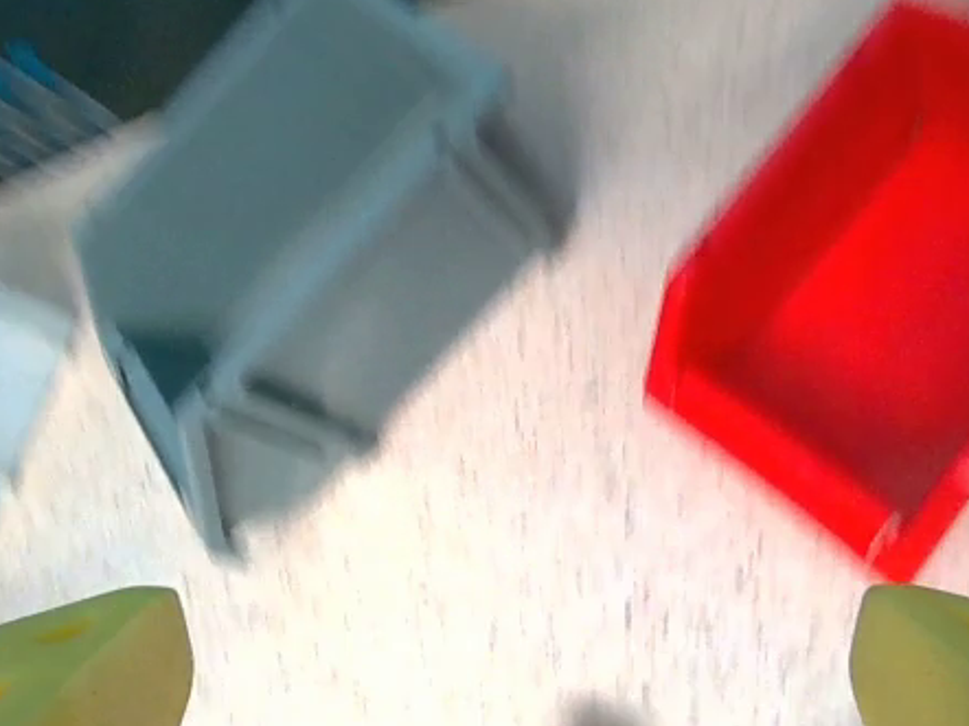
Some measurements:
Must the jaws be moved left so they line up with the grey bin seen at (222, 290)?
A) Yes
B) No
A) Yes
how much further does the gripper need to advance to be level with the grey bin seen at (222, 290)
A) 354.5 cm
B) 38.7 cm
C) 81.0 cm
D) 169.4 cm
B) 38.7 cm
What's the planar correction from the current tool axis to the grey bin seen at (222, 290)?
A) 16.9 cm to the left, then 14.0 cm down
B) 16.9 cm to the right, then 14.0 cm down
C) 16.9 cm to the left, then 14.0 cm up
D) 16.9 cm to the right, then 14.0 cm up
A) 16.9 cm to the left, then 14.0 cm down
